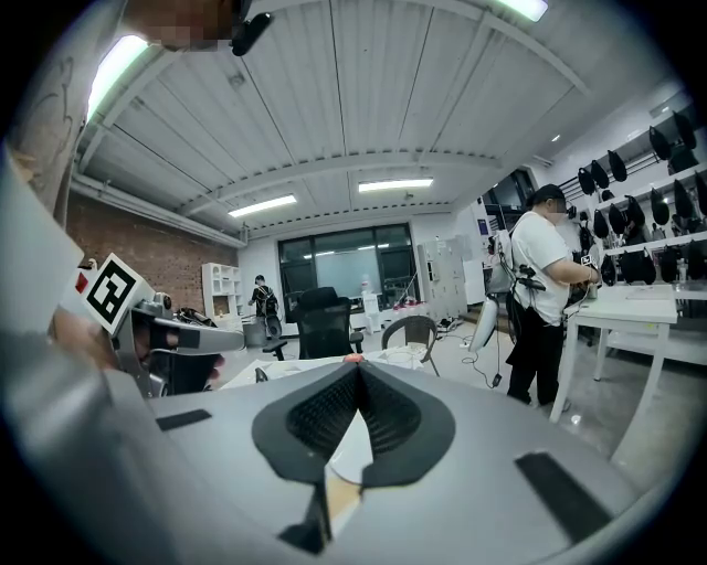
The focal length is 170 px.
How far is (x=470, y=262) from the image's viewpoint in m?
3.421

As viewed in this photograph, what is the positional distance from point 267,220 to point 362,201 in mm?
2252

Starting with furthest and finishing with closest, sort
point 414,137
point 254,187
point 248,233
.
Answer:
1. point 248,233
2. point 254,187
3. point 414,137

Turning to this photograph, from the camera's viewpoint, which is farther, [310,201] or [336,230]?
[336,230]

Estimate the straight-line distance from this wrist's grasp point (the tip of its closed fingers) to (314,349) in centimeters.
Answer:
139.9

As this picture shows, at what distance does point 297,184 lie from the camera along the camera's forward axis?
251.8cm

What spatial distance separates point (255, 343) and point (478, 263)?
5493 millimetres

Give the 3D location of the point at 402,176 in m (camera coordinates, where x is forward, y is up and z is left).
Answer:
(2.649, 1.862, -0.793)

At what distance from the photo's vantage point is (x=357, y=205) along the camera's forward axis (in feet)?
11.871

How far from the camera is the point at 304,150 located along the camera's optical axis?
1.818m

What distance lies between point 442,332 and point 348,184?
10.374 ft

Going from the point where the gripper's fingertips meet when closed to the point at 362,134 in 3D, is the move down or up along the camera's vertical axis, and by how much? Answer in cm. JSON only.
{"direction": "up", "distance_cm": 187.7}

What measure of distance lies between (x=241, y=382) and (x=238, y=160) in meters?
2.584

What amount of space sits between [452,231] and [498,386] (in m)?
3.850

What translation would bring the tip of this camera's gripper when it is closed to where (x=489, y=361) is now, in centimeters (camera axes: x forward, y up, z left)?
(137.6, -86.6, -149.1)

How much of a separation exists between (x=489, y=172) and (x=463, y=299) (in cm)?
270.0

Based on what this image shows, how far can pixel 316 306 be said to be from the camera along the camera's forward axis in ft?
4.661

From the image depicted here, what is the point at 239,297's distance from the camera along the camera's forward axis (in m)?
3.545

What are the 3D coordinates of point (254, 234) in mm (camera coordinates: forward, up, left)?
(3872, 1192, 2702)

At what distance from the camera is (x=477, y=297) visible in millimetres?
3359

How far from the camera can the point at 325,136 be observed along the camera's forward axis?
64.72 inches

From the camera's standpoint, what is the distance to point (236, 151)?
4.965ft

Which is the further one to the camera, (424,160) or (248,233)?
(248,233)

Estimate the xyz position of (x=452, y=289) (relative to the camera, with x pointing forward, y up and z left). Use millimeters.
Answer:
(3410, -214, -2085)

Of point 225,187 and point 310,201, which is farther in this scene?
point 310,201

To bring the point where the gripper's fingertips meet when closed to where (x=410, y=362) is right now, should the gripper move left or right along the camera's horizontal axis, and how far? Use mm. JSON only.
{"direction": "right", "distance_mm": 193}

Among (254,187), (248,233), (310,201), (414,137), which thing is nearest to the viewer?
(414,137)
